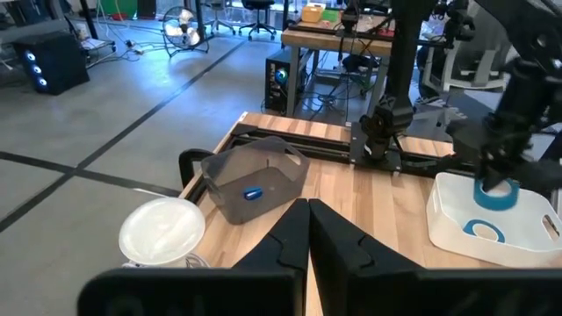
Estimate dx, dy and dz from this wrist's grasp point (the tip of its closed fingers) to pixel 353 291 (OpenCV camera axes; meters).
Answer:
(0.005, 0.008, -0.050)

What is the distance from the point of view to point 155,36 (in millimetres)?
4425

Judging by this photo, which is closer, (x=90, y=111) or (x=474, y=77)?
(x=474, y=77)

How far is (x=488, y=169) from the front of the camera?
1.493 ft

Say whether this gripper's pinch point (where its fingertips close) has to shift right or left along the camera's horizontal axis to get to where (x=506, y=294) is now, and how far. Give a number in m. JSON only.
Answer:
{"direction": "right", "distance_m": 0.018}

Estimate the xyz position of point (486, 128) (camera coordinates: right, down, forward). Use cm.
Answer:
(31.9, -5.0, 43.9)

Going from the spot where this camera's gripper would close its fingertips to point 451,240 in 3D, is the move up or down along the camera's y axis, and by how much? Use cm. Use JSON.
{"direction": "down", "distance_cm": 12.2}

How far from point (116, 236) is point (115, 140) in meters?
1.018

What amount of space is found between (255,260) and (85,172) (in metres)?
2.273

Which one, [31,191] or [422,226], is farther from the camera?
[31,191]

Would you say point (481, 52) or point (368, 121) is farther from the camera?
point (481, 52)

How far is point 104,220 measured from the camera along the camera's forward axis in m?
1.583

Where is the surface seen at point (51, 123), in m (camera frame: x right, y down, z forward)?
(-1.967, -0.318, 2.388)

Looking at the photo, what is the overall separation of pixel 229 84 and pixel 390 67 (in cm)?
278.7

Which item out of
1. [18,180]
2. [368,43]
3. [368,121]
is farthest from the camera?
[18,180]

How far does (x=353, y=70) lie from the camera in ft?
9.698

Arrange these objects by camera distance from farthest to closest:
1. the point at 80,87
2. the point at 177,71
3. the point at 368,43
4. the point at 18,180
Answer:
the point at 177,71 → the point at 80,87 → the point at 18,180 → the point at 368,43

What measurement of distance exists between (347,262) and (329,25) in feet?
6.983

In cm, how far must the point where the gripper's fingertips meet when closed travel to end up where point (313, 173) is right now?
57.8

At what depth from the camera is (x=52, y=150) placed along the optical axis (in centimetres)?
208.8

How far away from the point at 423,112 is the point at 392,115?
2.319m

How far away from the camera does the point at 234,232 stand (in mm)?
531

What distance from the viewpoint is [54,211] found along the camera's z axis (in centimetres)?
161.9

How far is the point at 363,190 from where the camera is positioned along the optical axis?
0.644 metres

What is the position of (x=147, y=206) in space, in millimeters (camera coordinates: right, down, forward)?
(-166, 56, 345)

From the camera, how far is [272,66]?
247.9cm

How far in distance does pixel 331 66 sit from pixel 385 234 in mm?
2927
